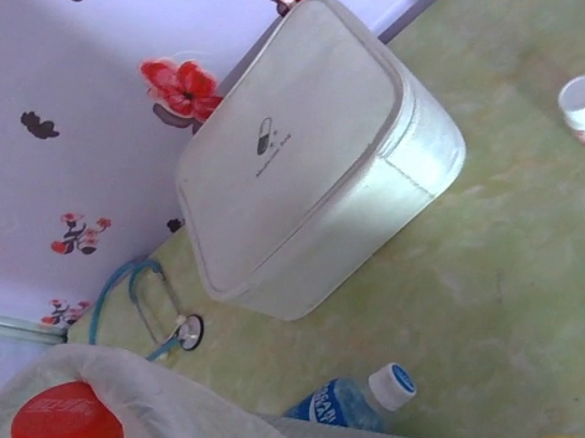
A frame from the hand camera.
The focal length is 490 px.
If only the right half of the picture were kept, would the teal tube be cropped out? yes
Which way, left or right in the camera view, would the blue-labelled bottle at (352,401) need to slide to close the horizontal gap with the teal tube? left
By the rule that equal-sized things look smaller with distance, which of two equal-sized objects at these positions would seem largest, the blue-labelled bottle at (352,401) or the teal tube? the blue-labelled bottle
